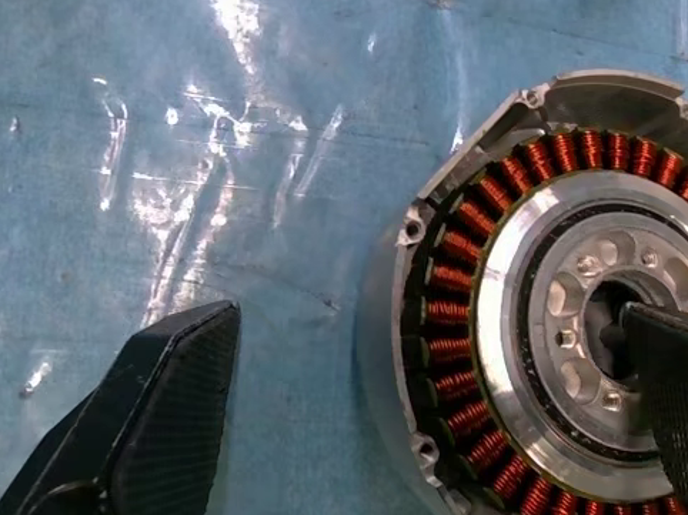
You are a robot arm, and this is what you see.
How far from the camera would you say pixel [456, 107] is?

13 centimeters

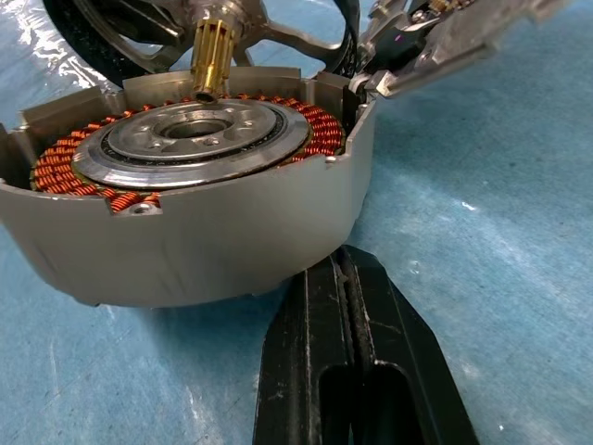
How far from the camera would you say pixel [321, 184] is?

7 centimeters

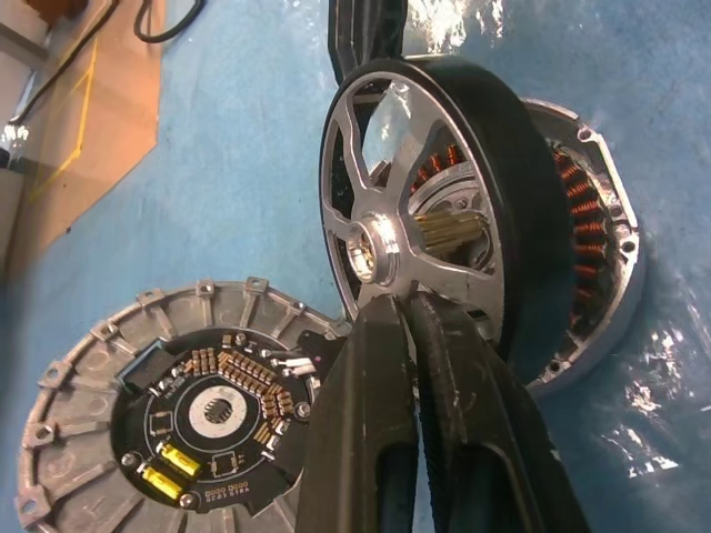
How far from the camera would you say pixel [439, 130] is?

10 centimeters

